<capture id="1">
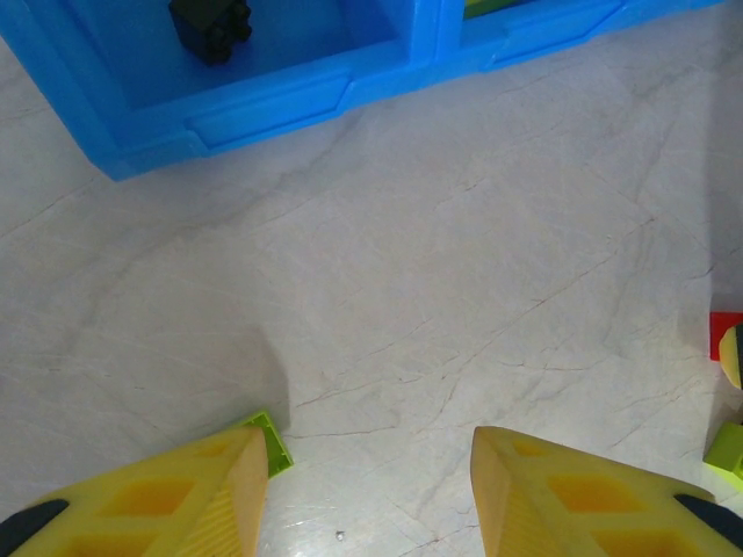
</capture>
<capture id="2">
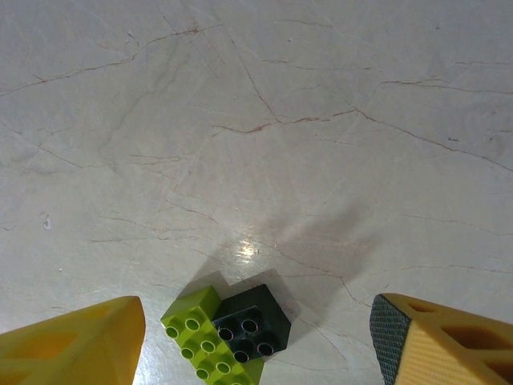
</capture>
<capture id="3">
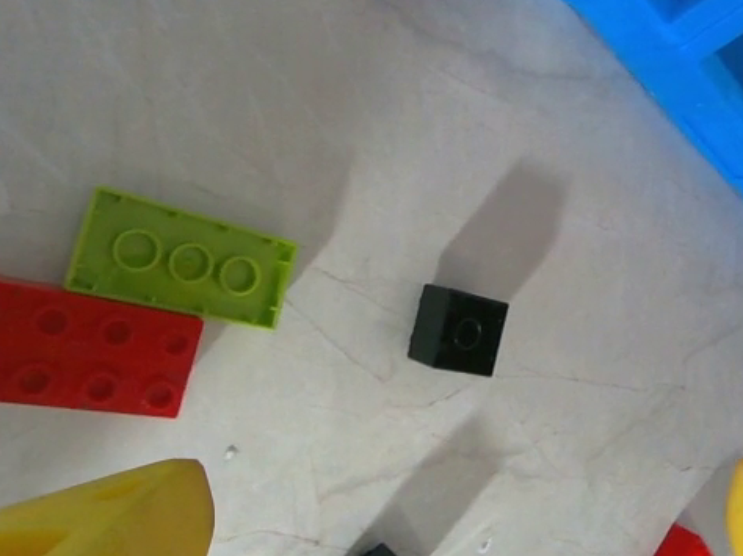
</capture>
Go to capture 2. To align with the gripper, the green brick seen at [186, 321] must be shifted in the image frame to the right.
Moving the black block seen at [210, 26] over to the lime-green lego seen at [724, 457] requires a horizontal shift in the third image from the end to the right.
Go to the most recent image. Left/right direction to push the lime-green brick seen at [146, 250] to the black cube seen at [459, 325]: right.
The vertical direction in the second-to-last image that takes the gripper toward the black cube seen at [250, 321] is down.
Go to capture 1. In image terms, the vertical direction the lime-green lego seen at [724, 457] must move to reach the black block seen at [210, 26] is up.
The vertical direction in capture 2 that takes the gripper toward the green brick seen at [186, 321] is down.
